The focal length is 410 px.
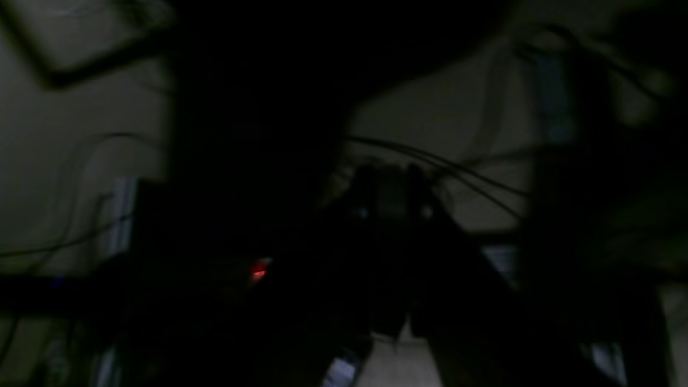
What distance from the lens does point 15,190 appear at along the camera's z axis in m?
0.340

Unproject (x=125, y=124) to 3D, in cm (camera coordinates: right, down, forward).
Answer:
(-16.2, -5.2, 32.7)

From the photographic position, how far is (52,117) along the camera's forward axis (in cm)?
34.3

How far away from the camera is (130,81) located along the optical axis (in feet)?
1.090

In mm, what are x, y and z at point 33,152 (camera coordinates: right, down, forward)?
(-238, -31, 342)

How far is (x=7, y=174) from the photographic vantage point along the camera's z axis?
1.125 feet

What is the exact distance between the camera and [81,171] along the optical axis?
0.331 metres

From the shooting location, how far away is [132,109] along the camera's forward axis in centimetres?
32.8

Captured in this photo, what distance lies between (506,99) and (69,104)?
1.092ft

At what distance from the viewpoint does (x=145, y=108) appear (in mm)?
326

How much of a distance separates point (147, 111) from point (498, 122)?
0.260 meters

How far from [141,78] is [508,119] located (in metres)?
0.276

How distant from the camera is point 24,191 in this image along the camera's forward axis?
1.109 feet

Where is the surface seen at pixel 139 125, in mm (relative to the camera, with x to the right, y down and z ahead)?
(-151, -51, 325)

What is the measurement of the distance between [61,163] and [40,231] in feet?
0.176

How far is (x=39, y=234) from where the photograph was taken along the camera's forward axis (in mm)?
330
